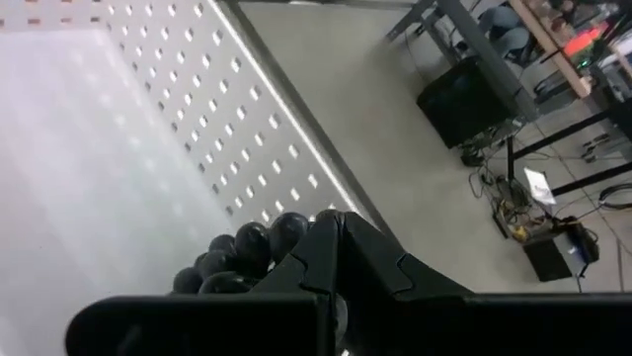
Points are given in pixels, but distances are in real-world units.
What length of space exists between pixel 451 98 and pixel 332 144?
3.759 feet

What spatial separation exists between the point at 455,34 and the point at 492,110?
94.1cm

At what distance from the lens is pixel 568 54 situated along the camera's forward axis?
6.743ft

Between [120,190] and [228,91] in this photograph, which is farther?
[120,190]

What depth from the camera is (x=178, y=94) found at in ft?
0.764

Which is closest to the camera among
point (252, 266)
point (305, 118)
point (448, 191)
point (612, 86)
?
point (252, 266)

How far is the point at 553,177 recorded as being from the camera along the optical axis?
10.632 ft

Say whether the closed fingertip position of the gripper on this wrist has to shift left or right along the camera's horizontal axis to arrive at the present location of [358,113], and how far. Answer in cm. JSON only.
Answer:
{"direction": "right", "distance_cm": 26.8}

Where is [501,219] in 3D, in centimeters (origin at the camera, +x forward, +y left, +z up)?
(242.5, -142.1, -33.1)

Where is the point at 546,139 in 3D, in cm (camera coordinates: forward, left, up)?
(257.6, -188.3, 28.7)

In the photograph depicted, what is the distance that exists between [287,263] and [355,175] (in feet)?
5.497

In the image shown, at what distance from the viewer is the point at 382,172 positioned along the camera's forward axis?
74.04 inches

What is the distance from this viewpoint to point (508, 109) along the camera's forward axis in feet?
6.834

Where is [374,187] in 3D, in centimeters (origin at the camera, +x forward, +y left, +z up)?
(178.2, -33.5, -6.6)

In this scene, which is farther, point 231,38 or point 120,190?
point 120,190

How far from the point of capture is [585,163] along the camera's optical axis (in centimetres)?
408.1

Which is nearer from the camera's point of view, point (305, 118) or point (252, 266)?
point (252, 266)

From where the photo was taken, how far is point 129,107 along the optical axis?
249 mm

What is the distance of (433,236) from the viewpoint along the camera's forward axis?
6.234ft

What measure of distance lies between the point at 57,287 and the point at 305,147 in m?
0.161

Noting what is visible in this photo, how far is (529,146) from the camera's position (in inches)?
106.30

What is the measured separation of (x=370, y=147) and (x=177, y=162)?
5.691 ft

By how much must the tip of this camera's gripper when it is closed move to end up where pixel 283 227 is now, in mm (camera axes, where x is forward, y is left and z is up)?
(23, 23, -3)

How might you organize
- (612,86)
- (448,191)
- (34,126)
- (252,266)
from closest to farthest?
(252,266) → (34,126) → (448,191) → (612,86)

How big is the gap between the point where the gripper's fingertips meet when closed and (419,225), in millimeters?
1872

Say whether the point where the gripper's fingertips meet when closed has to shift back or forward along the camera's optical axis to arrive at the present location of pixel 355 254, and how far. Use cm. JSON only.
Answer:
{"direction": "back", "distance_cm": 2.7}

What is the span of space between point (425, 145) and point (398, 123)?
271 mm
